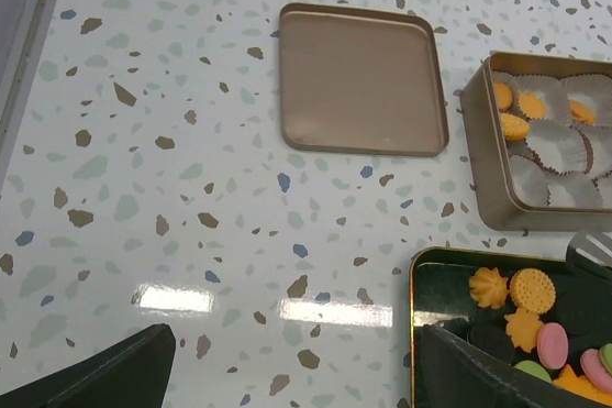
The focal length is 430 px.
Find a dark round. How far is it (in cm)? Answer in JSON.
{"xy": [491, 340], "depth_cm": 39.6}
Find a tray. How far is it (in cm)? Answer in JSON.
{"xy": [362, 90], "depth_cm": 47.8}
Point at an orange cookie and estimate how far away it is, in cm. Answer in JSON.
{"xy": [523, 327], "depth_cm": 41.3}
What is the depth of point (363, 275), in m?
0.418
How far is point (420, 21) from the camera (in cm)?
51.5
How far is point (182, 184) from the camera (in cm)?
41.2
